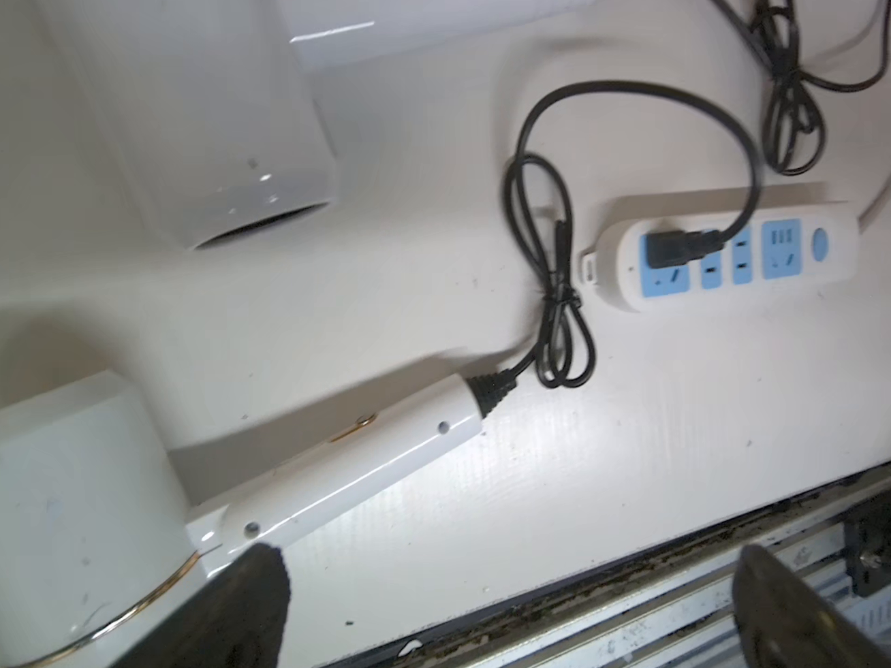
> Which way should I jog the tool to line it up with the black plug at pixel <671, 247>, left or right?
Right
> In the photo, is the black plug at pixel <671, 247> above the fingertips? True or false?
True
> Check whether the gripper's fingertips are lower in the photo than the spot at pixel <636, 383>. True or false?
True
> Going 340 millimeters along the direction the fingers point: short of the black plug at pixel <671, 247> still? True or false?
False
